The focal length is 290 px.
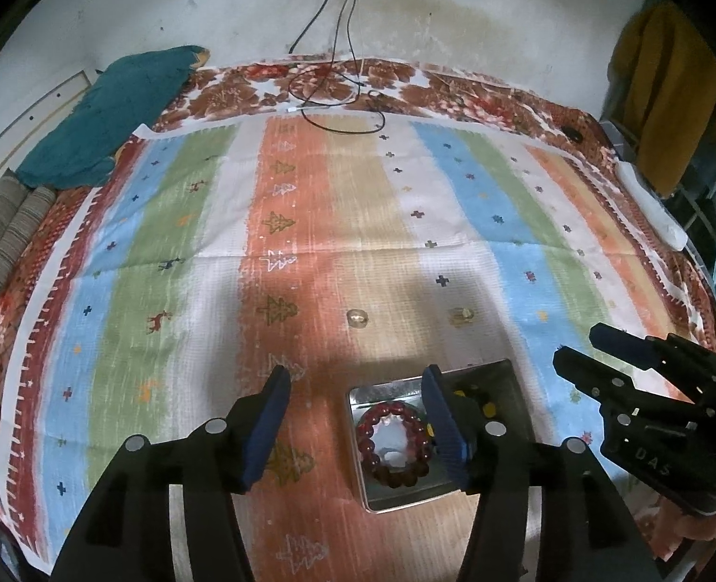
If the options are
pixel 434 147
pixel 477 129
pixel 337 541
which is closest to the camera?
pixel 337 541

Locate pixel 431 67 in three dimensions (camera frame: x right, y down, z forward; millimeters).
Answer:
(245, -745, 733)

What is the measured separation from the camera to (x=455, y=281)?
33.7 cm

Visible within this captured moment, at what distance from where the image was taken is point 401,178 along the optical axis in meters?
0.44

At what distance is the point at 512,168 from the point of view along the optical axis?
0.54 meters

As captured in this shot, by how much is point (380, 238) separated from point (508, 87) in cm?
96.2

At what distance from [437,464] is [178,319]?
294 millimetres

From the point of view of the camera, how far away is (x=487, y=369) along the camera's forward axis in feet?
0.72

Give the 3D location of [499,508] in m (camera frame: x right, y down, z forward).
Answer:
(0.033, 0.049, 0.047)

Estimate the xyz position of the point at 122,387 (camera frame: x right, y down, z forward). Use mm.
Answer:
(-242, 97, 213)

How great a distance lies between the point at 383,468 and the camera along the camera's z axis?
20.7cm

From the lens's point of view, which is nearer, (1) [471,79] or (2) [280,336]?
(2) [280,336]

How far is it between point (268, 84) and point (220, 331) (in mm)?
709

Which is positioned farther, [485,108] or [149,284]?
[485,108]

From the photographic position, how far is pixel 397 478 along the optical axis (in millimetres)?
200

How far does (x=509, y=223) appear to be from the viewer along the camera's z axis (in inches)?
16.37

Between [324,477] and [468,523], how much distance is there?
13.7 cm

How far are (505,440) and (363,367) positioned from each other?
20.2 cm

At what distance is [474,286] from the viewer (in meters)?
0.34

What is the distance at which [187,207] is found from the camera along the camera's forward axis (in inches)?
14.31

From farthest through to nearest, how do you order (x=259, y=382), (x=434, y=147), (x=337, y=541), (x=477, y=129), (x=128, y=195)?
1. (x=477, y=129)
2. (x=434, y=147)
3. (x=128, y=195)
4. (x=259, y=382)
5. (x=337, y=541)

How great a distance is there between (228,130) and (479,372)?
2.020ft

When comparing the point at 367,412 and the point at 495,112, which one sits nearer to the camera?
the point at 367,412
